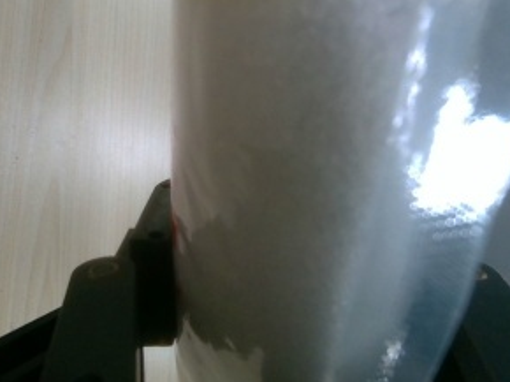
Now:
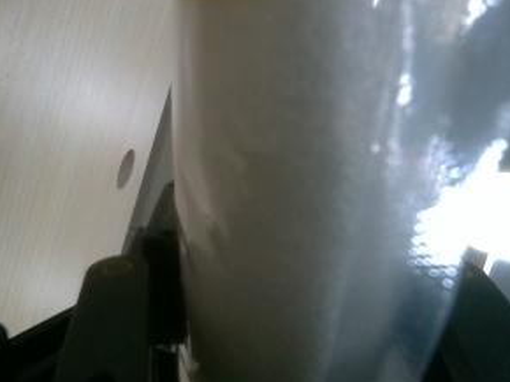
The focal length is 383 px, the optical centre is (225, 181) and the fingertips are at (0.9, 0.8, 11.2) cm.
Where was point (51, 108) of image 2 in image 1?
[114, 158]
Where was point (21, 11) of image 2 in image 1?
[73, 78]
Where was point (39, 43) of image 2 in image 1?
[92, 102]
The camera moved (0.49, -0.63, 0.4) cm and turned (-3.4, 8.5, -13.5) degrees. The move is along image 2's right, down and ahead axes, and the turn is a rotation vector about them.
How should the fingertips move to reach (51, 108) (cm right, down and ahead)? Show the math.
Match in image 1: (114, 158)
Lens distortion: small
Without the rotation = (114, 158) rotated by (3.4, -8.5, 13.5) degrees = (61, 99)
Disparity in x = 61 − 51 = 10 px
Pixels from centre = 61 − 225 = -164 px
Depth = (focal length × move right − pixels from centre × move ahead) / disparity = (383 × 0.49 − (-164) × 0.4) / 10 = (187.67 − (-65.6)) / 10 = 253.27 / 10 = 25.3 cm
Right of the camera = (x − centre x) × depth / focal length = (51 − 225) × 25.3 / 383 = -11.5 cm
Down from the camera = (y − centre y) × depth / focal length = (108 − 181) × 25.3 / 383 = -4.8 cm
Offset = (right, down, depth) − fingertips = (-11.5, -4.8, 25.3) − (0.9, 0.8, 11.2) = (-12.4, -5.6, 14.1) cm
Between the fingers? no
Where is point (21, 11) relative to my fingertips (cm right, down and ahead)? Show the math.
Match in image 1: (73, 78)
Lens distortion: small
Without the rotation = (73, 78) rotated by (3.4, -8.5, 13.5) degrees = (34, 2)
Disparity in x = 34 − 21 = 13 px
Pixels from centre = 34 − 225 = -191 px
Depth = (focal length × move right − pixels from centre × move ahead) / disparity = (383 × 0.49 − (-191) × 0.4) / 13 = (187.67 − (-76.4)) / 13 = 264.07 / 13 = 20.3 cm
Right of the camera = (x − centre x) × depth / focal length = (21 − 225) × 20.3 / 383 = -10.8 cm
Down from the camera = (y − centre y) × depth / focal length = (11 − 181) × 20.3 / 383 = -9.0 cm
Offset = (right, down, depth) − fingertips = (-10.8, -9.0, 20.3) − (0.9, 0.8, 11.2) = (-11.7, -9.8, 9.1) cm
Between the fingers? no
